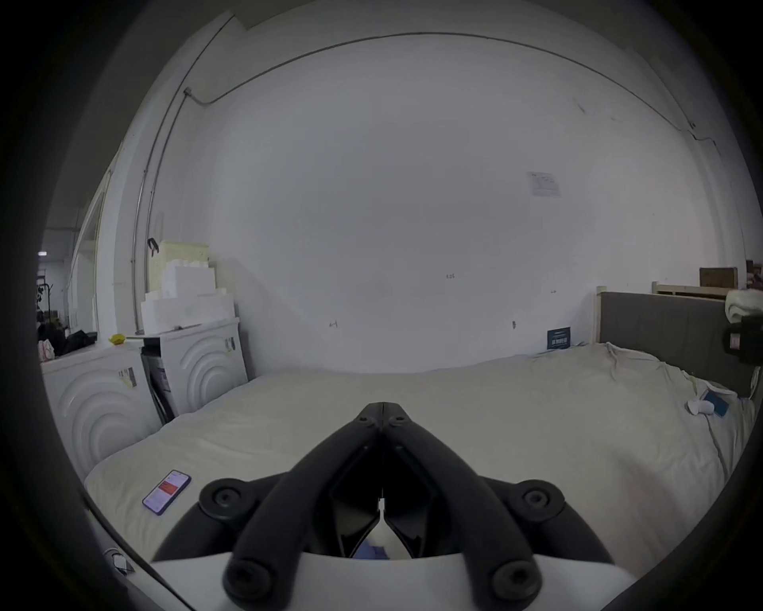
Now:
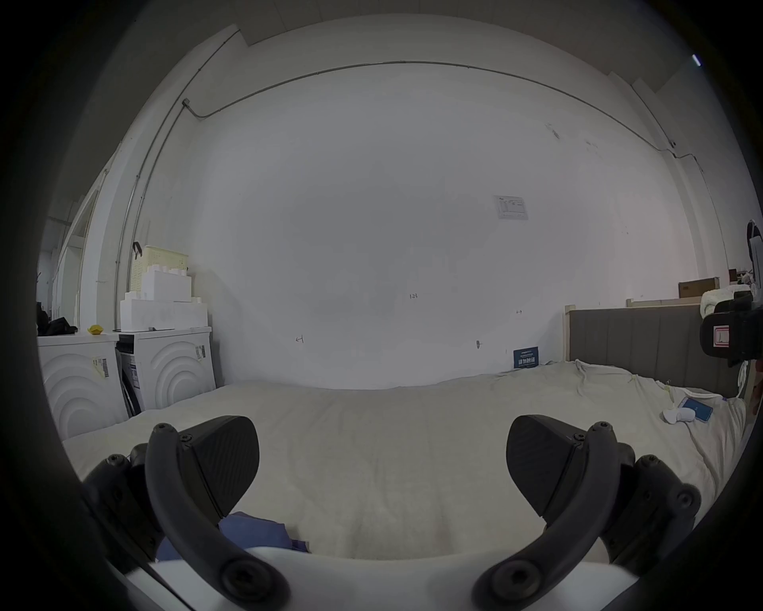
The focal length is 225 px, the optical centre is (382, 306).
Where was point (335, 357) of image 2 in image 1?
[372, 341]
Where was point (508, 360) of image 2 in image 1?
[541, 340]
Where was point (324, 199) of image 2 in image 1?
[350, 177]
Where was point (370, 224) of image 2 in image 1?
[401, 203]
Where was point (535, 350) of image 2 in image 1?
[568, 330]
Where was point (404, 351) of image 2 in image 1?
[442, 333]
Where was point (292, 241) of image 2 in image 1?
[319, 223]
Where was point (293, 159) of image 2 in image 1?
[312, 138]
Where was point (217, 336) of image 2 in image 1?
[246, 326]
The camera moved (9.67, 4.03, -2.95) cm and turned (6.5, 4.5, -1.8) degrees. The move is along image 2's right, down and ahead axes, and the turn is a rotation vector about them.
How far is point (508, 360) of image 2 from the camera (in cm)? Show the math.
In image 1: (541, 340)
Lens distortion: too large to triangulate
Depth ≈ 112.8 cm
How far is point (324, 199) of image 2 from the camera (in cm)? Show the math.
In image 1: (350, 177)
Lens distortion: too large to triangulate
Depth ≈ 123.4 cm
